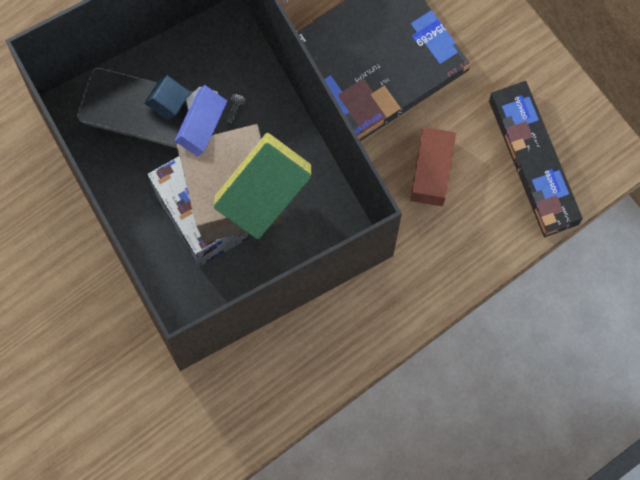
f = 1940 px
[request] Let me know whether the box at (535, 159) is farther from the camera than 10 ft.
[reply] No
[request] Looking at this photo, what's the depth of the point at (156, 279) (feet)? Answer in a sentence.
[reply] The range from the camera to the point at (156, 279) is 7.9 ft.
[request] How far apart, point to point, are the block at (433, 166) and the cube at (167, 97) (feet)? Answer in a sentence.
[reply] Between the block at (433, 166) and the cube at (167, 97), the distance is 1.1 ft.
[request] How far is the cube at (167, 97) from me, looking through this camera (feet)? Answer in a sentence.
[reply] The depth at the cube at (167, 97) is 7.6 ft.
